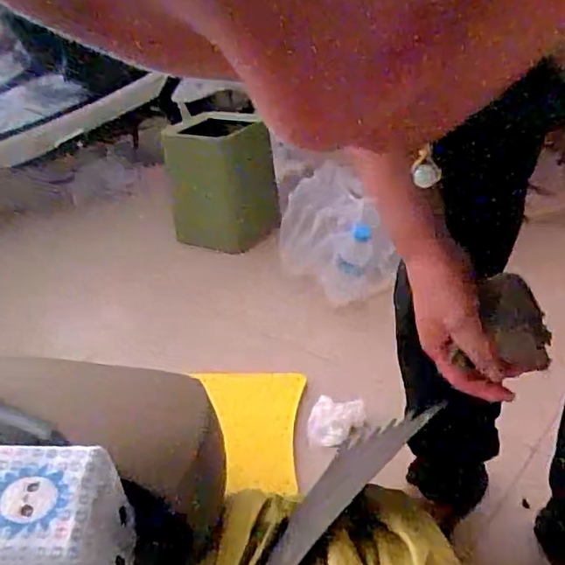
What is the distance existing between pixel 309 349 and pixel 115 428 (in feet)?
2.009

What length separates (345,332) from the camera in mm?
1297

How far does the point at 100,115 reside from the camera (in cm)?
183.3

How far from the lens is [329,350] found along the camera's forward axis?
1.279m

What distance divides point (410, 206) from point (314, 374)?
81.4 cm

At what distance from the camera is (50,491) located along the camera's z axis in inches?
20.25

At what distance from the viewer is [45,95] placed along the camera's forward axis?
5.719ft

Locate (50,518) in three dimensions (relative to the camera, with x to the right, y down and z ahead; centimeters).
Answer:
(-19.1, 19.4, 48.9)

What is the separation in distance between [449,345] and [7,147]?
1.528m

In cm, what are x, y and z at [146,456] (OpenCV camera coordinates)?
(-16.7, 21.3, 73.0)

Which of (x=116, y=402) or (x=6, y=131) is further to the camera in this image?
(x=6, y=131)

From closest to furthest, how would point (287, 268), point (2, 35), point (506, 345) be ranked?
point (506, 345)
point (287, 268)
point (2, 35)

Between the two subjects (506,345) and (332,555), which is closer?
(506,345)

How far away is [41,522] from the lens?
1.594 ft

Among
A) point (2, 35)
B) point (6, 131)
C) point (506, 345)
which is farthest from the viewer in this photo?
point (2, 35)

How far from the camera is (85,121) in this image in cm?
180.0

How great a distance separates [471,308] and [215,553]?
441 mm

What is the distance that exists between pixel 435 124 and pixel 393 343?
808 mm

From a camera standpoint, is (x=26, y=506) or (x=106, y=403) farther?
(x=106, y=403)

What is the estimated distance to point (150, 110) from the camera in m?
1.928

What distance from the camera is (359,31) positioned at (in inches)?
20.47

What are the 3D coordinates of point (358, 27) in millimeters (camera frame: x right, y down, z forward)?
(66, -223, 518)

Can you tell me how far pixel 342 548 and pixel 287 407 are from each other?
0.431 metres
